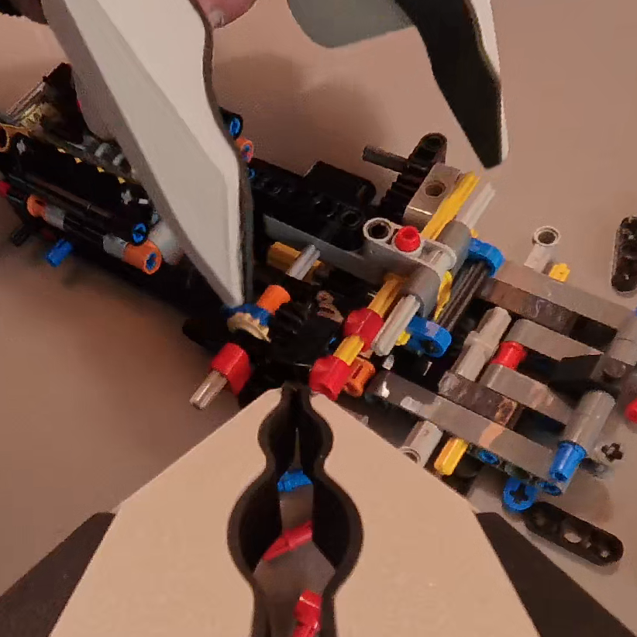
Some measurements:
please estimate depth for the spot at (x=184, y=64)
Give it in inches. Leave out the unit.
5.0
Judge whether the spot at (x=226, y=15) lies more than 20 inches away from the camera. (yes/no)
No
Depth check: which is nearer the camera, the spot at (x=184, y=366) or the spot at (x=417, y=390)?
spot at (x=417, y=390)
Give me the range from the camera to the spot at (x=356, y=12). Give it in inches. Leave out the unit.
7.4
